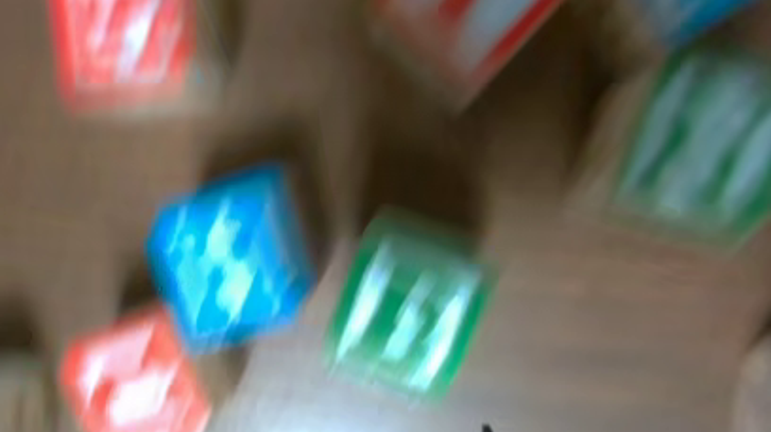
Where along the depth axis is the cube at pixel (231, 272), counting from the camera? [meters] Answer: 0.14 meters
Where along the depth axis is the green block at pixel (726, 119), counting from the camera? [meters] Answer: 0.11 meters
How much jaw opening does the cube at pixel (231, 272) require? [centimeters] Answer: 4 centimeters
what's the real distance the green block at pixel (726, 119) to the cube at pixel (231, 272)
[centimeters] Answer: 10 centimeters
